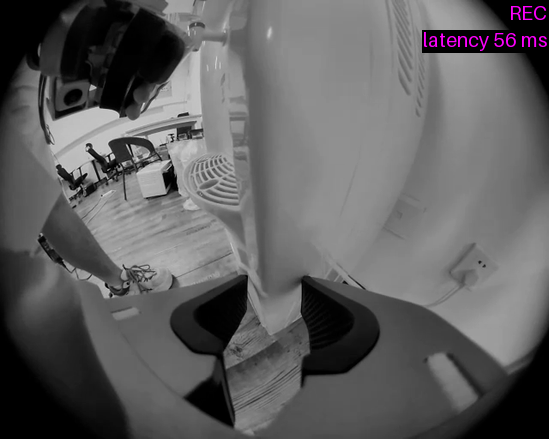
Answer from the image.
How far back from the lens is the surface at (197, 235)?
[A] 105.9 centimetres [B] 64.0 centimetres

B

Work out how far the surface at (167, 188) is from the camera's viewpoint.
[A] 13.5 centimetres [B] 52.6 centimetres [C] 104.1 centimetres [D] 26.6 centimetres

C

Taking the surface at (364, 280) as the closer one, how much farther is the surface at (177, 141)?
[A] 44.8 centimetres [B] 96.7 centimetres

A

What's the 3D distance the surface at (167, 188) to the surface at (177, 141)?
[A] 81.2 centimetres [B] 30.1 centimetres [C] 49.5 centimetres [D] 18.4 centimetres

C

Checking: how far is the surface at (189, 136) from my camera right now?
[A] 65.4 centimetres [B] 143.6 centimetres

A

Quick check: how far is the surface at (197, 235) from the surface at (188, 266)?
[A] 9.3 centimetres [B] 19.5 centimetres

B

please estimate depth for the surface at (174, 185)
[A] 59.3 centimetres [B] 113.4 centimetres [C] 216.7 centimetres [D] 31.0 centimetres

B

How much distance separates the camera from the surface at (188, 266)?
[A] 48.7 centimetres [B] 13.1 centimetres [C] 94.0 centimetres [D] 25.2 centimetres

A

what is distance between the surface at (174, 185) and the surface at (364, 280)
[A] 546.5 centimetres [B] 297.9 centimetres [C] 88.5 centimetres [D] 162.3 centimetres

D

